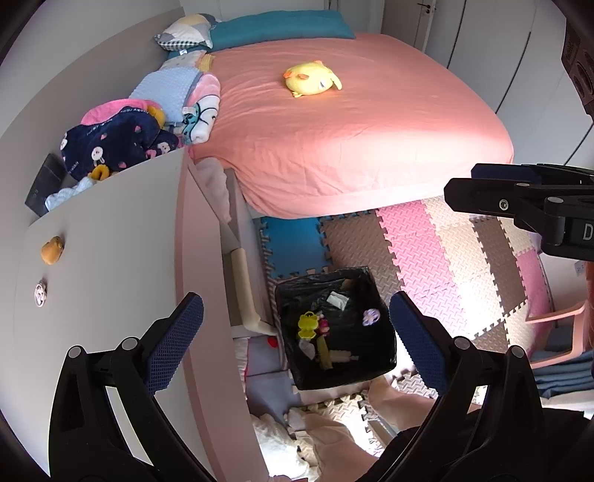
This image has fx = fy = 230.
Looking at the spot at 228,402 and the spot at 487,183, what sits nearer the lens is the spot at 487,183.
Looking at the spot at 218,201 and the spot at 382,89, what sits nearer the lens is the spot at 218,201.
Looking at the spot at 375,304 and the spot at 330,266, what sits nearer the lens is the spot at 375,304.
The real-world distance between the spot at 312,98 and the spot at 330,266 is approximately 69.2 cm.
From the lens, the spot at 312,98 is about 76.8 cm away.
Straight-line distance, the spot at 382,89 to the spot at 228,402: 113.5 cm.
